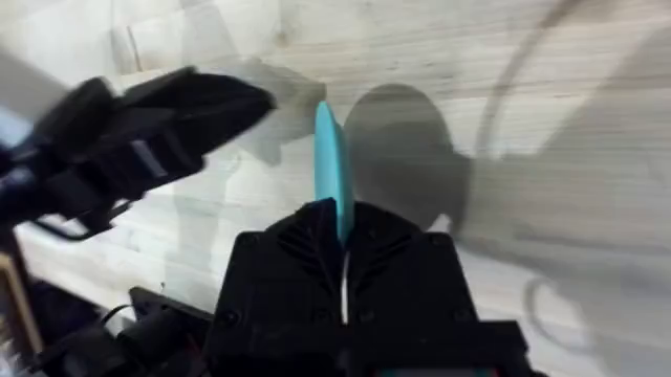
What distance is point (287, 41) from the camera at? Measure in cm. 29.1
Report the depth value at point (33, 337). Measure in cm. 119.7
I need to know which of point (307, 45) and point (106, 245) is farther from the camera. point (106, 245)
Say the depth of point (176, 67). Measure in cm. 37.1
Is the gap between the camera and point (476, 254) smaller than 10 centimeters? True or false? False.
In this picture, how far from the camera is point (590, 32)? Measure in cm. 19.0
